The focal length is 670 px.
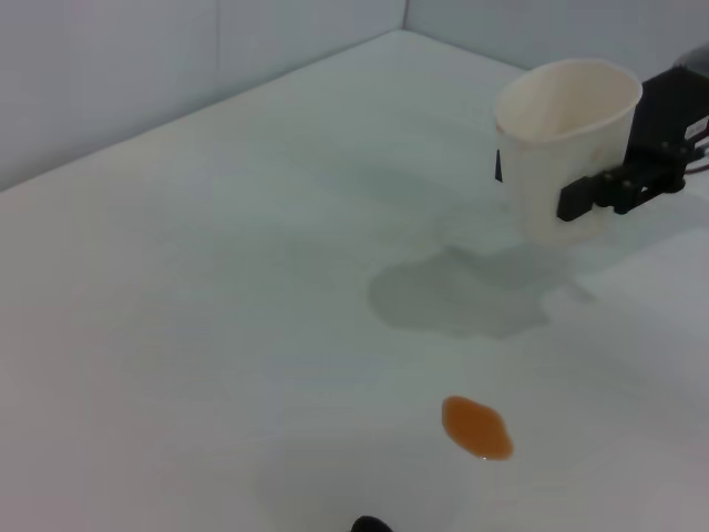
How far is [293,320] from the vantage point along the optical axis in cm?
42.0

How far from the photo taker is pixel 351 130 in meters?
0.649

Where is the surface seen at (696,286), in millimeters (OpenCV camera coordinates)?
(275, 14, 538)

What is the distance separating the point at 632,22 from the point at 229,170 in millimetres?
511

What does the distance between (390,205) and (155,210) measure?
0.607 ft

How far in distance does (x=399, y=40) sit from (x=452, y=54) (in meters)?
0.072

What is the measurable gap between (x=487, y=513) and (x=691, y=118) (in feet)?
0.779

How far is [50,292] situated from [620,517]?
0.339m

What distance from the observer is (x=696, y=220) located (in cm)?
62.8

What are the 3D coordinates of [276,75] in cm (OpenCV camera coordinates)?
(-7.4, -20.3, 71.3)

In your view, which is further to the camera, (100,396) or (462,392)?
(462,392)

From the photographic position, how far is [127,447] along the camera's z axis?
32.7 centimetres

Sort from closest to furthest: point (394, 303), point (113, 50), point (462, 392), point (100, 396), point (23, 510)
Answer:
point (23, 510)
point (100, 396)
point (462, 392)
point (394, 303)
point (113, 50)

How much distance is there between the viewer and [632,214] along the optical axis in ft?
2.015

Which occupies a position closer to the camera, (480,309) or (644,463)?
(644,463)

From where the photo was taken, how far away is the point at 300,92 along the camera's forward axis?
2.293 ft

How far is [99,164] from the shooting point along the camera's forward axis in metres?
0.521

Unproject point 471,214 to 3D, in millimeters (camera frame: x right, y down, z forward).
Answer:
(104, -46, 564)

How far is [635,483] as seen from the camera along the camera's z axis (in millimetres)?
368

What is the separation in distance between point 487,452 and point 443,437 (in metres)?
0.025

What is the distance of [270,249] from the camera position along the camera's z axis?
0.475 m

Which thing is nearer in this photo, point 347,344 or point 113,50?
point 347,344

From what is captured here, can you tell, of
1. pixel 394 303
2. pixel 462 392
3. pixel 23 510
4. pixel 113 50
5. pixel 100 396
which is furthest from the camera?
pixel 113 50
